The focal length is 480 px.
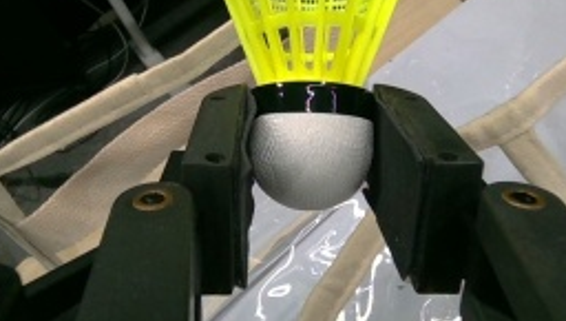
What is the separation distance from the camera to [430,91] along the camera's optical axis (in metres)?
0.402

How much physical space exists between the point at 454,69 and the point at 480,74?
0.86 inches

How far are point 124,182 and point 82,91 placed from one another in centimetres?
158.6

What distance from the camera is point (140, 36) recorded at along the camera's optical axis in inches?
62.92

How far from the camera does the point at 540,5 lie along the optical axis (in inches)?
16.83

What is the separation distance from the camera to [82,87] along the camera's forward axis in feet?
5.415

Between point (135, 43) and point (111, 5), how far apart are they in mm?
160

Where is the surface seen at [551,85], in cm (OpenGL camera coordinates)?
(8.0, 2.3, -14.3)

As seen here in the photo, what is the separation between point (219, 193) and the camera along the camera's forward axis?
7.6 centimetres

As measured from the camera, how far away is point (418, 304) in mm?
302

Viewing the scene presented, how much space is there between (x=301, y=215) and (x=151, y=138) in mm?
160

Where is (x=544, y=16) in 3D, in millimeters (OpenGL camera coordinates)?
(232, 128, -417)

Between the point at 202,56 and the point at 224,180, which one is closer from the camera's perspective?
the point at 224,180

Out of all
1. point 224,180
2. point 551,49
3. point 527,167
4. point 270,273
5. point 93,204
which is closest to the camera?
point 224,180

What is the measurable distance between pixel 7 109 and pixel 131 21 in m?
0.560

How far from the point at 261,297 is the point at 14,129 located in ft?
5.281

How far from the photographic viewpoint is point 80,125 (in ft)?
0.575

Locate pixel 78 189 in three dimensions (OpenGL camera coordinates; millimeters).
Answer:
(-89, -12, -208)

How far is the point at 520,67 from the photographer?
1.285 feet

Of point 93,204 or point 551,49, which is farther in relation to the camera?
point 551,49

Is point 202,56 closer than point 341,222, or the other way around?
point 202,56

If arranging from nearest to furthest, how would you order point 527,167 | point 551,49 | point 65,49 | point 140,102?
1. point 527,167
2. point 140,102
3. point 551,49
4. point 65,49

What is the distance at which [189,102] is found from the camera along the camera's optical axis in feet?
0.775
